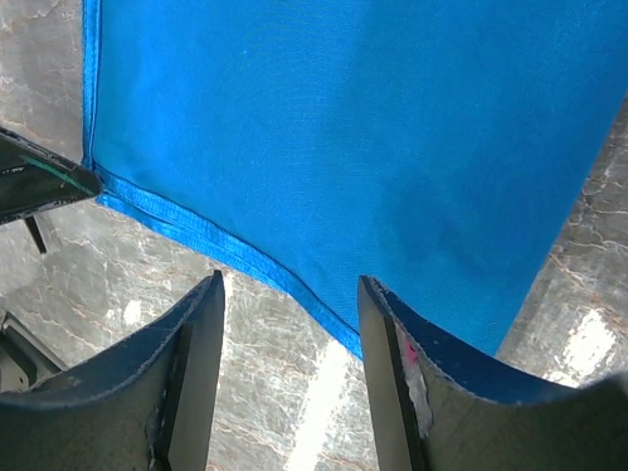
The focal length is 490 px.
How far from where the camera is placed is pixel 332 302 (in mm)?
220

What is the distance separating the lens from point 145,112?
0.25m

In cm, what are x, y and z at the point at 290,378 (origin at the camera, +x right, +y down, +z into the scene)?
(-1.2, 7.3, 25.3)

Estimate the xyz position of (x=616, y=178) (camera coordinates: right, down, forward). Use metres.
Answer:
(0.092, -0.017, 0.151)

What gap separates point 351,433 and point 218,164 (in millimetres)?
145

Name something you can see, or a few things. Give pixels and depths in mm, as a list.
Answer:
- napkin [375,81]: 180 mm

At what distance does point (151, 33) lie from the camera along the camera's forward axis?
0.758 feet

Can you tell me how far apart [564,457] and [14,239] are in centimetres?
42.0

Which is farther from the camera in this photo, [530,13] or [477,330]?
[477,330]

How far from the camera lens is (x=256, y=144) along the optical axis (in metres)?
0.22

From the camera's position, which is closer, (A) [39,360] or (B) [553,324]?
(B) [553,324]

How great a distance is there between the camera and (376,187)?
193 mm

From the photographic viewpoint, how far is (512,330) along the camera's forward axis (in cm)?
18.2

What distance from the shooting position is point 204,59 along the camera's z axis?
217 mm

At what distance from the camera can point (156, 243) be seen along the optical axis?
280 mm

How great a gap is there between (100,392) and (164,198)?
0.658 ft

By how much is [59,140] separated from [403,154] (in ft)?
0.75

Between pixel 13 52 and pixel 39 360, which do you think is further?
pixel 39 360
